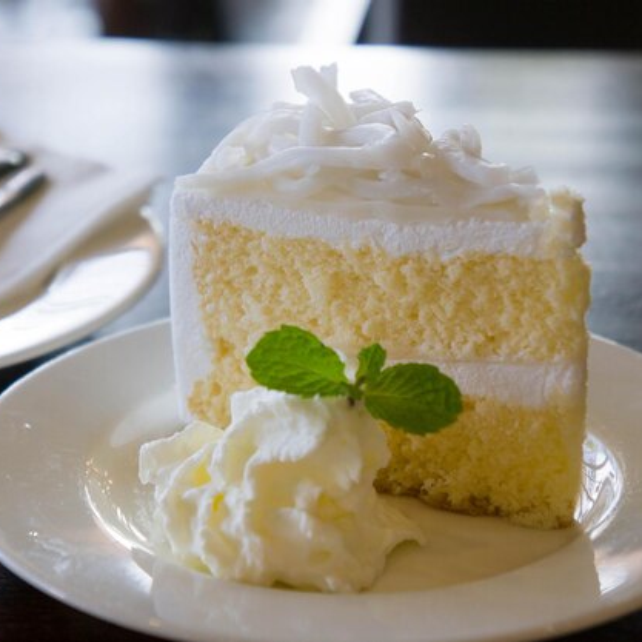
(1) How wide should I open the fingers to get around the slice of cake at <393, 287>?
a) 0.13 m
b) 0.09 m
c) 0.18 m
d) 0.06 m
Solution: b
(2) What's the camera's distance to the slice of cake at <393, 287>?
a) 1.52 m
b) 0.52 m
c) 0.30 m
d) 0.89 m
Solution: b
(3) Length of the mint leaf garnish at <370, 384>?
a) 0.02 m
b) 0.11 m
c) 0.05 m
d) 0.01 m
Solution: c
(4) Give me the depth of the mint leaf garnish at <370, 384>.
a) 0.31 m
b) 0.49 m
Solution: b
